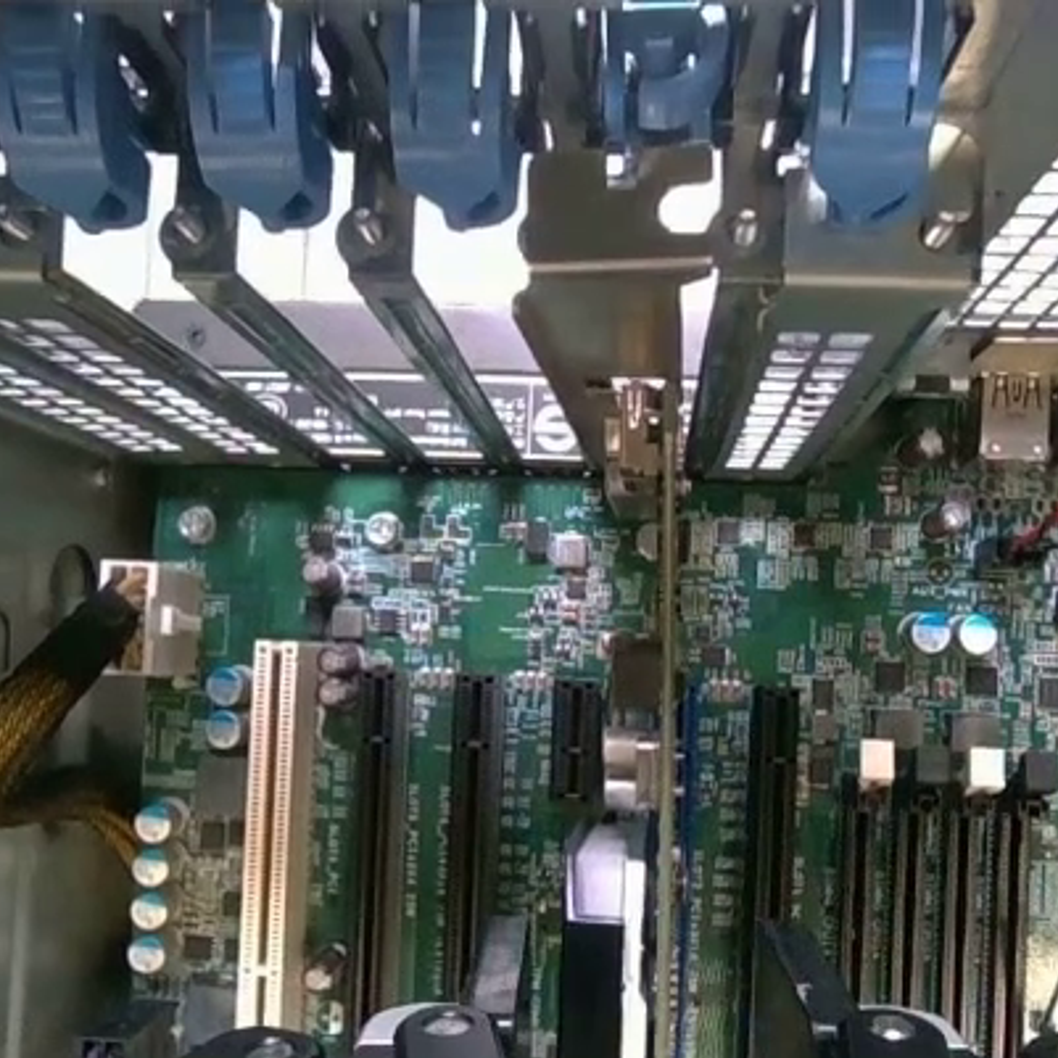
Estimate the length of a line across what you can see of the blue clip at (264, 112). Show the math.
Actual size ≈ 1.3 cm
Endpoints: (190, 123), (321, 104)
Size in the image = √((321 − 190)² + (123 − 104)²) = 132 px
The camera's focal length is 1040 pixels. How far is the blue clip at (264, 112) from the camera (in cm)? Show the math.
Depth = focal length × actual size / size in the image = 1040 × 1.3 / 132 = 10.2 cm
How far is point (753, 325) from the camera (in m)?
0.125
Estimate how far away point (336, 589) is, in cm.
22.2
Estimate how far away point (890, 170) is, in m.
0.099
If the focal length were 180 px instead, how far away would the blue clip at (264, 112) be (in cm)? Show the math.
Depth = focal length × actual size / size in the image = 180 × 1.3 / 132 = 1.8 cm
